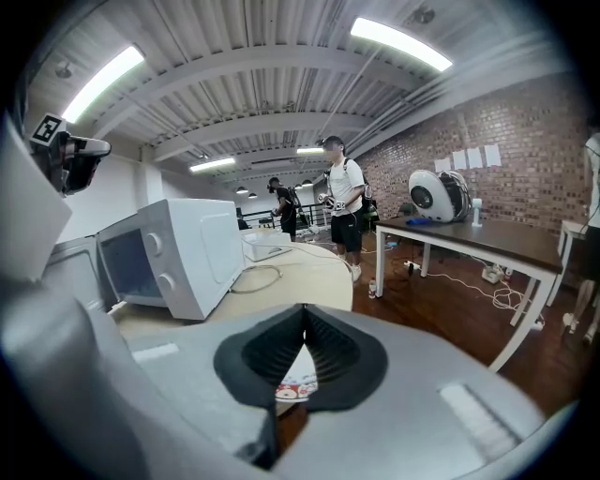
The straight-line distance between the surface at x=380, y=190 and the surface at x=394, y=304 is 301.7 centimetres.
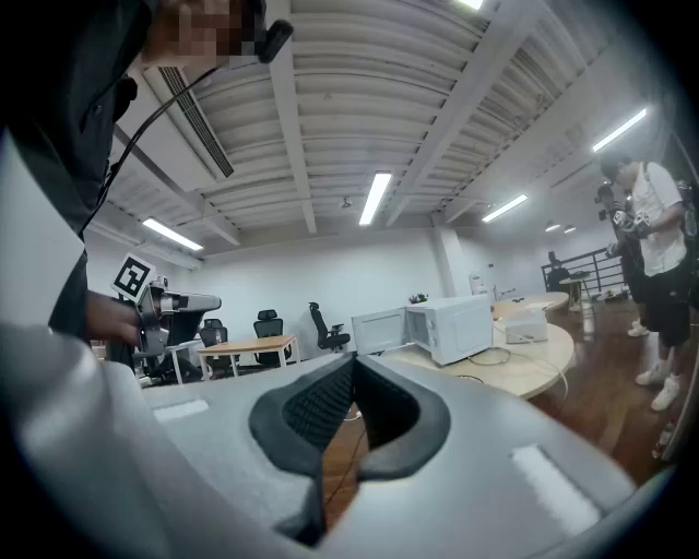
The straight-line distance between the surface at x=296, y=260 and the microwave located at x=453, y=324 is 313.7 centimetres.
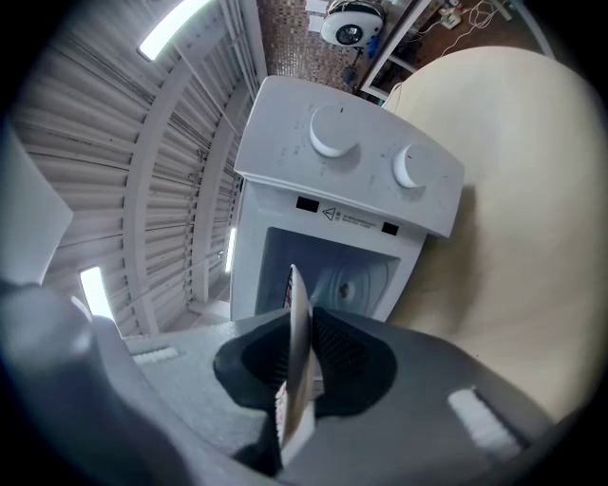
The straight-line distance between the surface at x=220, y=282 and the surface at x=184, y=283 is 149.9 centimetres.
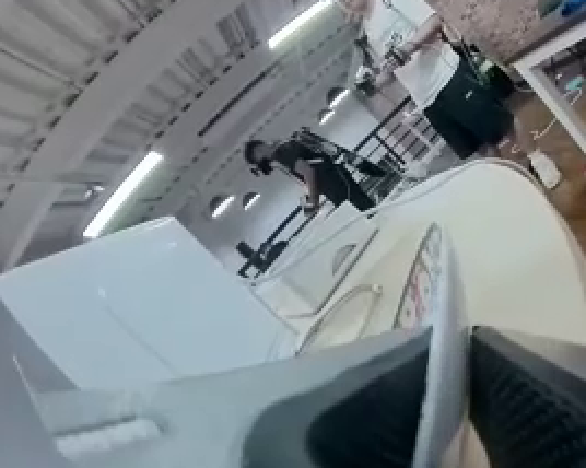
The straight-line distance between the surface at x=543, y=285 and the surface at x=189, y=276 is 35.3 centimetres.
